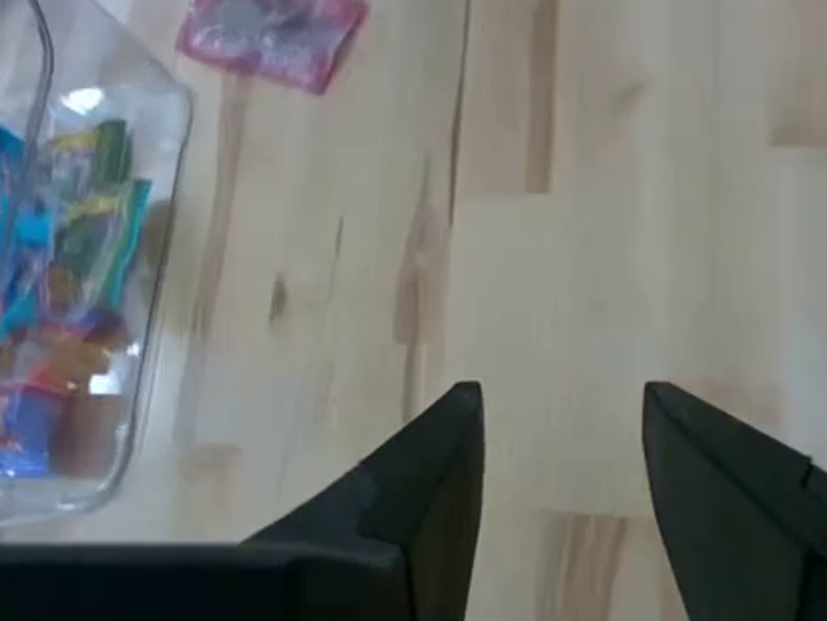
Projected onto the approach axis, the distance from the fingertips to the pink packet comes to 277 mm.
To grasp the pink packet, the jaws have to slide left.
